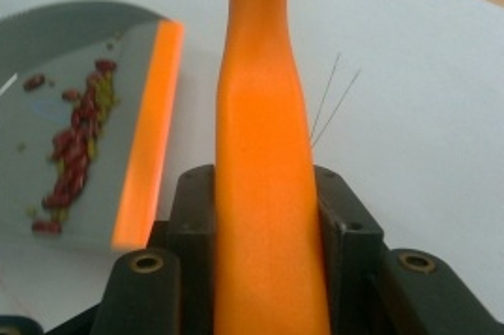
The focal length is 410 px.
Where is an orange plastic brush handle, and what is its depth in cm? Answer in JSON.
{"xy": [272, 309], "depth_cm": 7.6}
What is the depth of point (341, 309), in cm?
7.7
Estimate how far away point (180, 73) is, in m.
0.303
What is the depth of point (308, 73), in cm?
28.9
